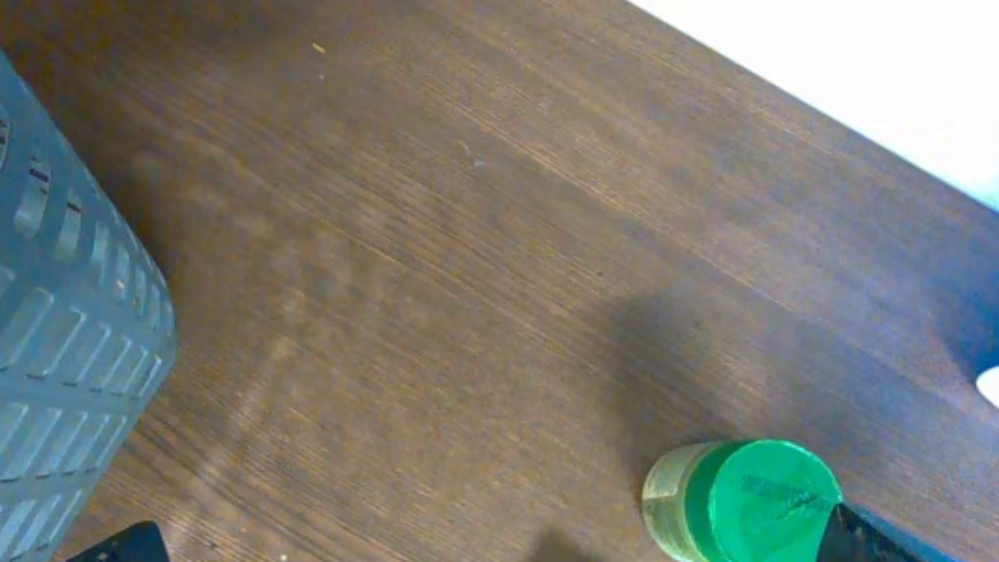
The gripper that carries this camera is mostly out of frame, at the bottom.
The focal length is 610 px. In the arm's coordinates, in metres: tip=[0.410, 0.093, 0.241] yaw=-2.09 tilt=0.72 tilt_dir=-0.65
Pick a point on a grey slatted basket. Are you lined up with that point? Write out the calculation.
Grey slatted basket: pixel (25, 312)
Going straight down, the gripper lands at: (425, 512)
Offset right in the picture ≈ -0.126 m
Offset up in the picture ≈ 0.059 m
Picture right, in the arm's axes = (cos(yaw), sin(yaw)) = (cos(-2.09), sin(-2.09)) = (-0.496, -0.868)
Picture up, in the arm's axes = (-sin(yaw), cos(yaw)) = (0.868, -0.496)
Move = offset right * picture right + offset up * picture up = -0.126 * (-0.496, -0.868) + 0.059 * (0.868, -0.496) = (0.114, 0.080) m
Target = tip + move = (0.410, 0.093) + (0.114, 0.080) = (0.524, 0.173) m
Distance to move = sqrt(0.114^2 + 0.080^2) = 0.139 m
Lined up (within 0.02 m)? 0.139 >= 0.02, so no
